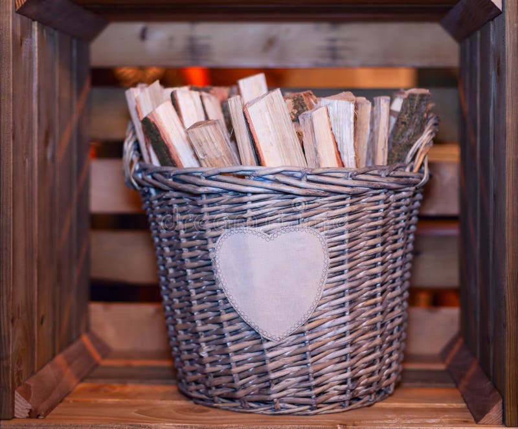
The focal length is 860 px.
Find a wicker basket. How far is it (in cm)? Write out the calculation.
Position in the image: (344, 308)
Edge pixels: (155, 241), (406, 313)
Apparent span = √((406 − 155)² + (313 − 241)²) = 261 px
True span ≈ 36.3 cm
Distance from the camera = focal length × true span ÷ apparent span = 860 × 36.3 ÷ 261 = 119.6 cm
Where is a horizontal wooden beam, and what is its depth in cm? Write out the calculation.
Position in the image: (275, 45)
Edge pixels: (94, 45), (456, 45)
Apparent span = 456 − 94 = 362 px
True span ≈ 63.1 cm
Distance from the camera = focal length × true span ÷ apparent span = 860 × 63.1 ÷ 362 = 149.9 cm
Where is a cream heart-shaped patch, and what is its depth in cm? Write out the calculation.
Position in the image: (272, 275)
Edge pixels: (216, 242), (316, 304)
Apparent span = √((316 − 216)² + (304 − 242)²) = 118 px
True span ≈ 15.8 cm
Distance from the camera = focal length × true span ÷ apparent span = 860 × 15.8 ÷ 118 = 115.2 cm
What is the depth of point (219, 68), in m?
1.512
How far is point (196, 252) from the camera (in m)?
1.187
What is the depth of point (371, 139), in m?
1.270
